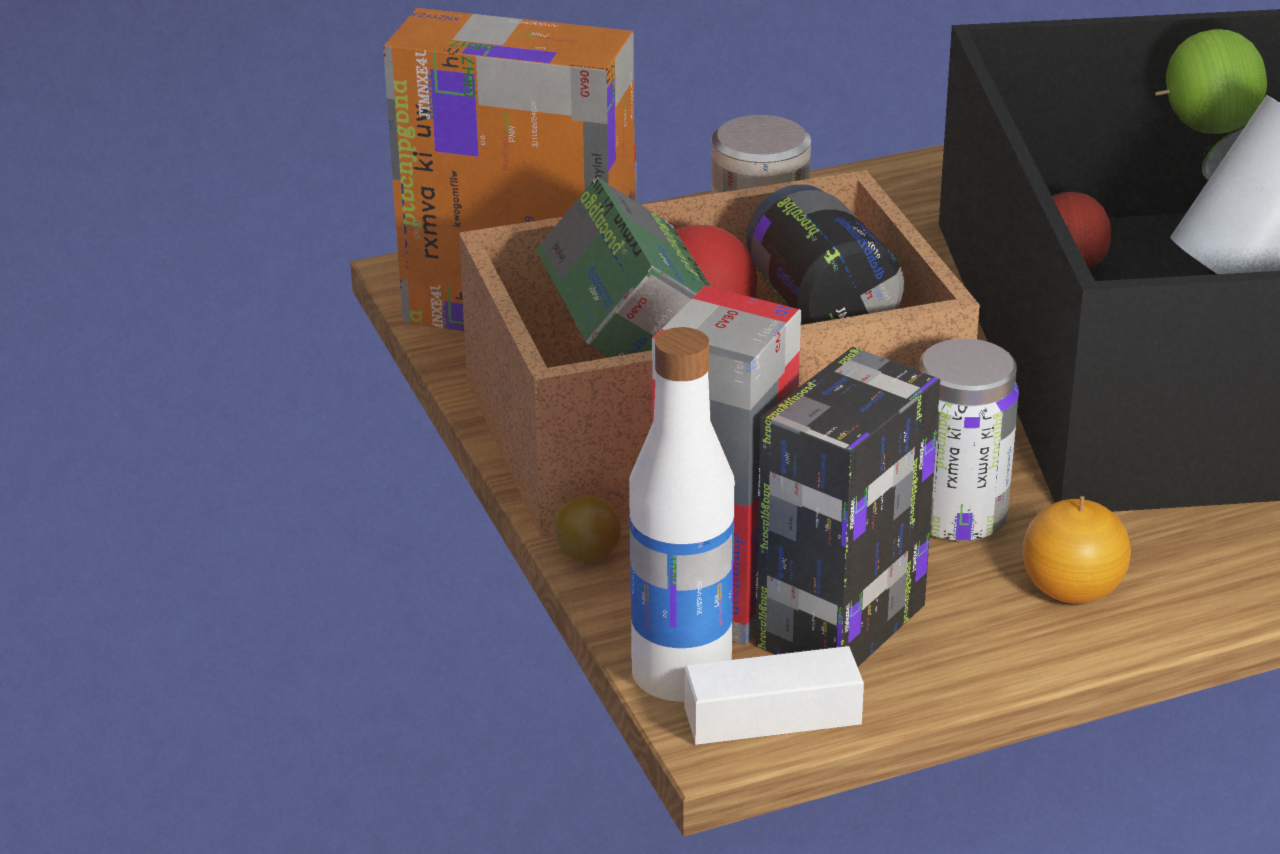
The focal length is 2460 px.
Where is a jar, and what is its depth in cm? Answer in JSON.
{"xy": [972, 437], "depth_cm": 153.5}
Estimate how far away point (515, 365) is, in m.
1.580
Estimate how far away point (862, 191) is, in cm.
174.6
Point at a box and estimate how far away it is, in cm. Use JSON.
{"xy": [619, 270], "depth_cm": 157.1}
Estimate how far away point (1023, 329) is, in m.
1.681
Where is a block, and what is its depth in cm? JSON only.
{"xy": [773, 695], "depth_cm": 141.1}
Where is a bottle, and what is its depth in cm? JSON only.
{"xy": [680, 526], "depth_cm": 138.6}
